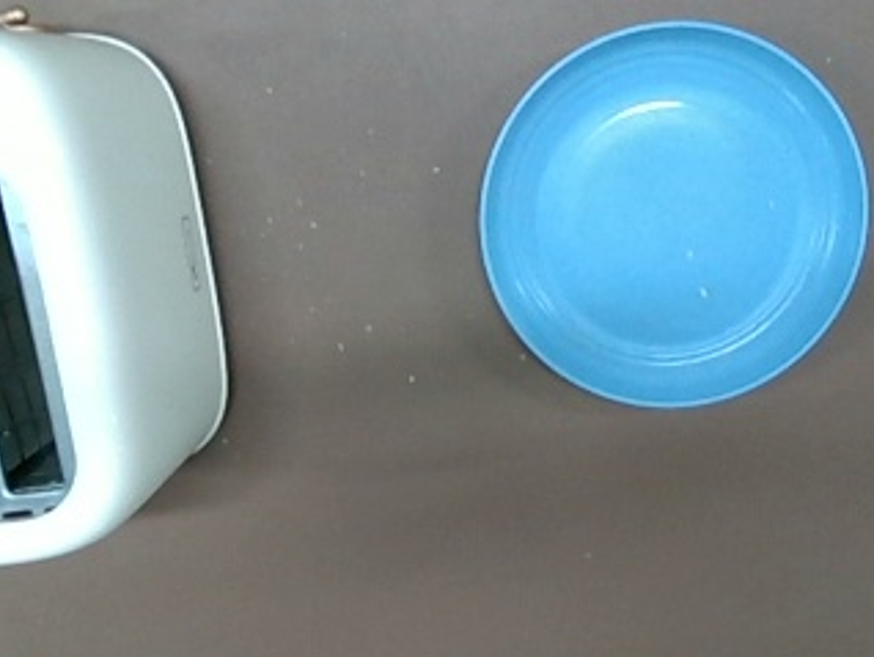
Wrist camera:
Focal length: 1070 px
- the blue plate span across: 197 mm.
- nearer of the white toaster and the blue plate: The white toaster.
